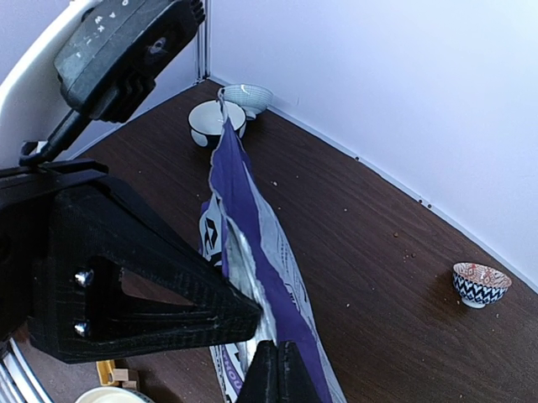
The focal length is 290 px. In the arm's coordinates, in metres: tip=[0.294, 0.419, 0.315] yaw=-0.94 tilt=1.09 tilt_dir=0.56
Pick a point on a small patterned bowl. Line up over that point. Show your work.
Small patterned bowl: pixel (484, 287)
Going straight down, the gripper lands at: (247, 381)
Error right in the picture ≈ 0.361 m
Error up in the picture ≈ 0.094 m
Picture right, in the arm's axes = (cos(yaw), sin(yaw)) = (cos(-0.94), sin(-0.94)) = (0.590, -0.808)
Picture up, in the arm's axes = (-sin(yaw), cos(yaw)) = (0.808, 0.590)
Move = error right · picture right + error up · picture up = 0.361 · (0.590, -0.808) + 0.094 · (0.808, 0.590) = (0.289, -0.236) m
Target = tip + move = (0.294, 0.419) + (0.289, -0.236) = (0.583, 0.183) m
Distance to move = √(0.289² + (-0.236)²) = 0.373 m
Lined up before moving (within 0.02 m)? 0.373 ≥ 0.02, so no
